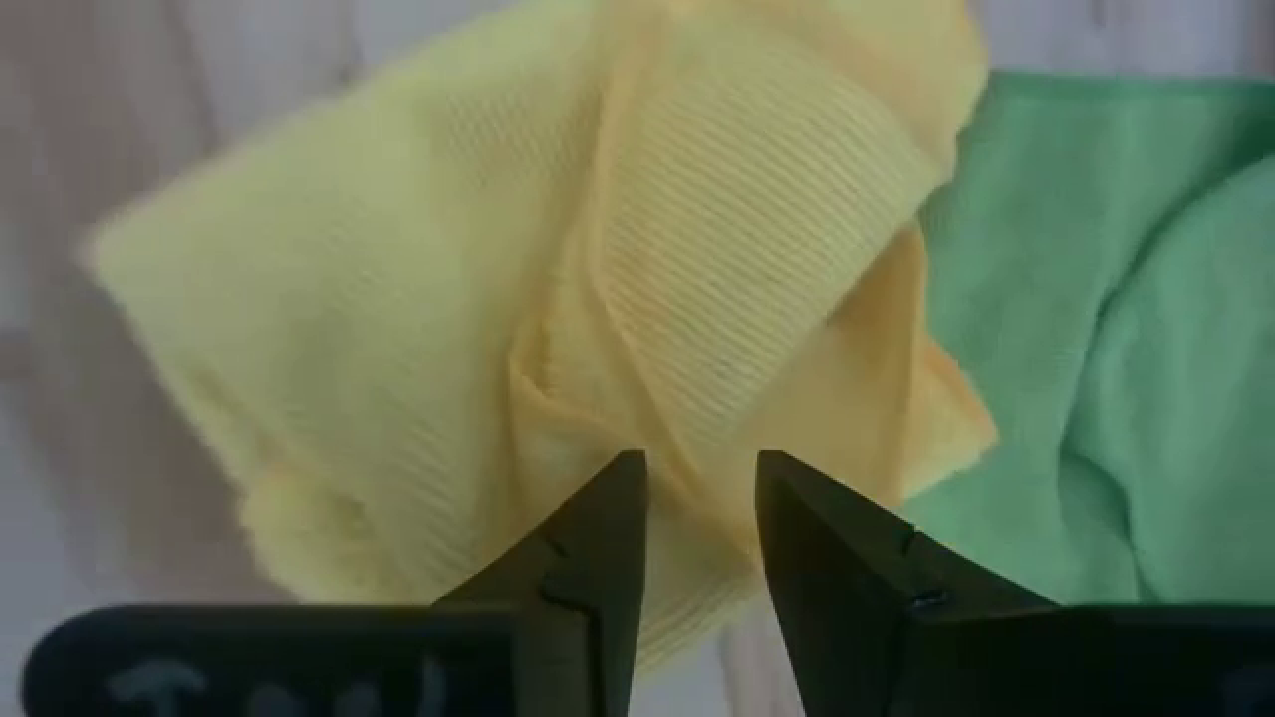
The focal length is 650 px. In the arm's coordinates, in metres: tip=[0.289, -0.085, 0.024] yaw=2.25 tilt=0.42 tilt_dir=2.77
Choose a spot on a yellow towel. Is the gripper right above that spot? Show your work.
Yellow towel: pixel (560, 257)
Spot straight below the gripper: (687, 461)
Error right in the image ~ -0.017 m
Error up in the image ~ 0.036 m
Image right, in the arm's axes = (cos(yaw), sin(yaw)) = (cos(2.25), sin(2.25)) = (-0.628, 0.778)
Image up, in the arm's axes = (-sin(yaw), cos(yaw)) = (-0.778, -0.628)
Move = error right * image right + error up * image up = -0.017 * (-0.628, 0.778) + 0.036 * (-0.778, -0.628) = (-0.017, -0.036) m
New position = tip + move = (0.289, -0.085) + (-0.017, -0.036) = (0.272, -0.121) m
Length of the move = sqrt((-0.017)**2 + (-0.036)**2) = 0.040 m
Lined up (within 0.02 m)? 0.040 >= 0.02, so no
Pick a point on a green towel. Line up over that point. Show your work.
Green towel: pixel (1100, 222)
Spot straight below the gripper: (687, 461)
Error right in the image ~ 0.123 m
Error up in the image ~ 0.046 m
Image right, in the arm's axes = (cos(yaw), sin(yaw)) = (cos(2.25), sin(2.25)) = (-0.628, 0.778)
Image up, in the arm's axes = (-sin(yaw), cos(yaw)) = (-0.778, -0.628)
Move = error right * image right + error up * image up = 0.123 * (-0.628, 0.778) + 0.046 * (-0.778, -0.628) = (-0.113, 0.067) m
New position = tip + move = (0.289, -0.085) + (-0.113, 0.067) = (0.176, -0.018) m
Length of the move = sqrt((-0.113)**2 + 0.067**2) = 0.131 m
Lined up before the move (within 0.02 m)? 0.131 >= 0.02, so no
